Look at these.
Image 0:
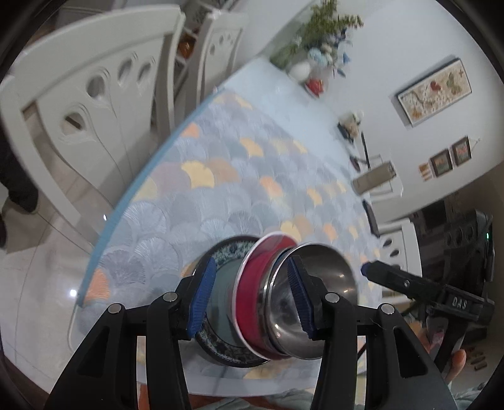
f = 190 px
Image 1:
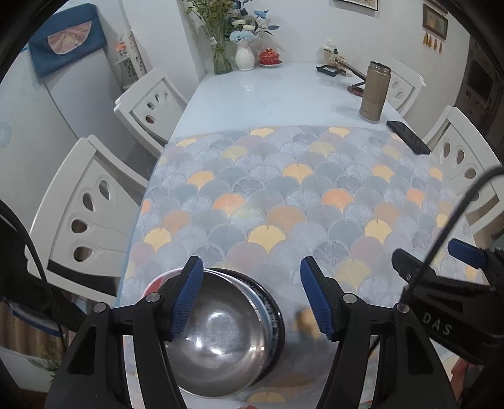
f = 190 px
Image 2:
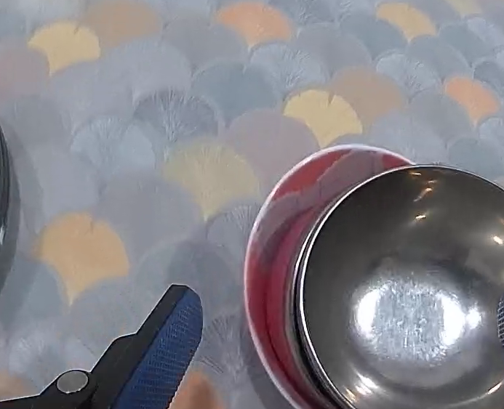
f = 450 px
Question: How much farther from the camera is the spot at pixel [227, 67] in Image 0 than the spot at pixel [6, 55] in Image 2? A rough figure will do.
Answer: 14in

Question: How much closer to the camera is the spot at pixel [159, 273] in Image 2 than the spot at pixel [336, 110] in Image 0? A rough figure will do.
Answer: 28in

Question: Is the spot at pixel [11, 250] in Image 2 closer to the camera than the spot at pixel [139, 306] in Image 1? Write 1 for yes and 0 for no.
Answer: 0

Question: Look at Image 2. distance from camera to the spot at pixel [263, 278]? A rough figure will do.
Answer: 7in

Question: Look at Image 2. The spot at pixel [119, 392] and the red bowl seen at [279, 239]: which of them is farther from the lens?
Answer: the red bowl seen at [279, 239]

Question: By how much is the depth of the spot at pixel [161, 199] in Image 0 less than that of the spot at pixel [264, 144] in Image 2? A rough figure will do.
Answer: 2in

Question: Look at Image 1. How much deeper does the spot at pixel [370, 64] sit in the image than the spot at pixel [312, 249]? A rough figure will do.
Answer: 2in

